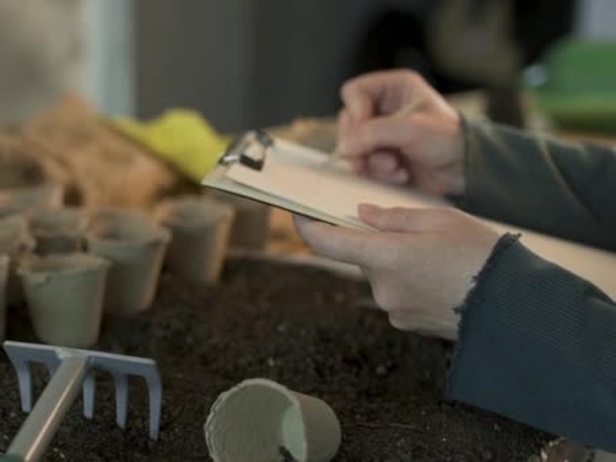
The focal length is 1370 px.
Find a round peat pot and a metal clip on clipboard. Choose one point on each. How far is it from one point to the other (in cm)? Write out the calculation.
Round peat pot: at (129, 257), depth ≈ 106.8 cm
Metal clip on clipboard: at (249, 150), depth ≈ 102.9 cm
Offset across the image ≈ 12.3 cm
Depth offset = 106.8 - 102.9 = 3.9 cm
Straight-line distance = √(offset across the image² + depth offset²) = √(12.3² + 3.9²) = 12.9 cm
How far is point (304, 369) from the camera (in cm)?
100.5
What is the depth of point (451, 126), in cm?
113.0
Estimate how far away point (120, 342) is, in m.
1.043
